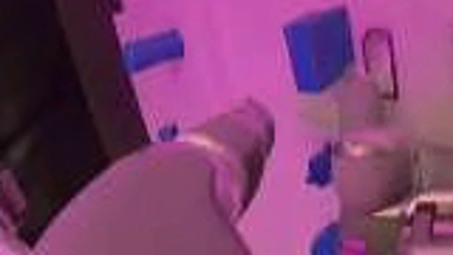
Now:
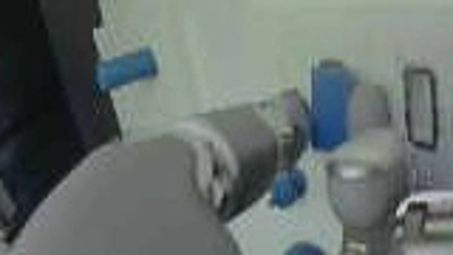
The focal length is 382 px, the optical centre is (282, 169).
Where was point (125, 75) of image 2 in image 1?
[149, 58]
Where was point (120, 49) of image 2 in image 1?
[143, 32]
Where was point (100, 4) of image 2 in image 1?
out of view
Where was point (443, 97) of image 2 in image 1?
out of view
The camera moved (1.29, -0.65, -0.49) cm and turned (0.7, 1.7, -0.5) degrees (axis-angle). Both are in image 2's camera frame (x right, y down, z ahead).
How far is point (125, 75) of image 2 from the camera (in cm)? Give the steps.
Same point in image 1: (149, 58)
Lens distortion: too large to triangulate
Depth: about 22.3 cm
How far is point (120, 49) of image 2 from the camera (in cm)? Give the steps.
Same point in image 1: (143, 32)
Lens distortion: too large to triangulate
Depth: about 28.7 cm
